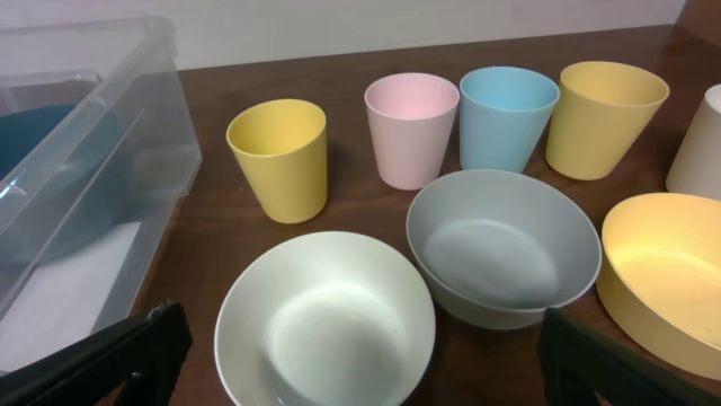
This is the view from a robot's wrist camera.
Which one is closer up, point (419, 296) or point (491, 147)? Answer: point (419, 296)
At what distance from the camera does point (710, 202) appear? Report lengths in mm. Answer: roughly 249 millimetres
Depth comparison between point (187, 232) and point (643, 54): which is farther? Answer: point (643, 54)
